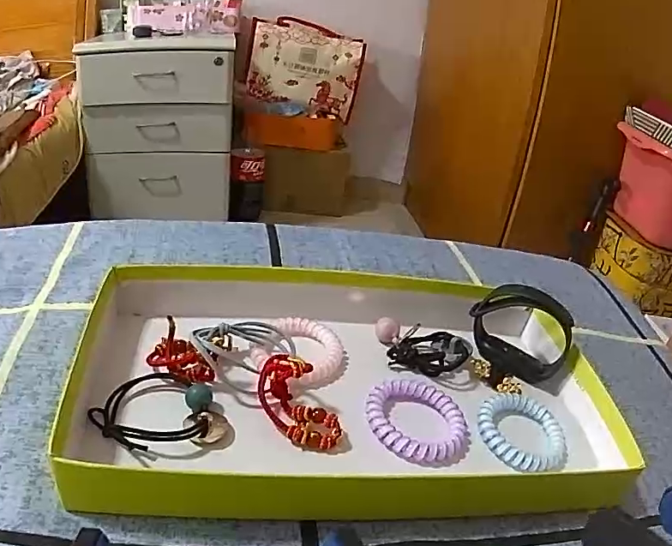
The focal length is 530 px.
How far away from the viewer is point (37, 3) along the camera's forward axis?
1.340 meters

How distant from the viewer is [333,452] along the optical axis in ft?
0.770

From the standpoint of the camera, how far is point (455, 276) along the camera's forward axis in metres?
0.408

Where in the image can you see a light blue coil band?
[523,432]

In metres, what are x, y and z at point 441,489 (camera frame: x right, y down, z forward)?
(0.046, 0.083, 0.198)

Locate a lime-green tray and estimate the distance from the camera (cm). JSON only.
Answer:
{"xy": [334, 496], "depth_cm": 19.1}

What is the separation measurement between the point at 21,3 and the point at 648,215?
5.880 ft

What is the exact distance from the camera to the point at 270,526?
7.65 inches

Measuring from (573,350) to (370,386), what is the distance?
13.4 cm

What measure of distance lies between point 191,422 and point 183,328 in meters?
0.082

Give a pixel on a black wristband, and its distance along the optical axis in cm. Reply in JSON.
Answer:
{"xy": [523, 333], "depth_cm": 35.8}

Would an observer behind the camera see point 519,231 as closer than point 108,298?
No

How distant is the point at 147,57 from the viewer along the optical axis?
116.9cm

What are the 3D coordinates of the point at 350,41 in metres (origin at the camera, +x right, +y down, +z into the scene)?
(0.078, -0.725, 1.543)

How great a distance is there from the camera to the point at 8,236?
36.9 cm

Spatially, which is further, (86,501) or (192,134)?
(192,134)

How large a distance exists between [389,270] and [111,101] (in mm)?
1090

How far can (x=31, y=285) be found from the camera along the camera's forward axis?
0.317 m

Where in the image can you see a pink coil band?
[313,348]

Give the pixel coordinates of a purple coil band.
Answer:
(417, 421)

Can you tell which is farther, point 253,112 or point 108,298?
point 253,112

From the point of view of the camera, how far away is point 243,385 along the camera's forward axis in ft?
0.861
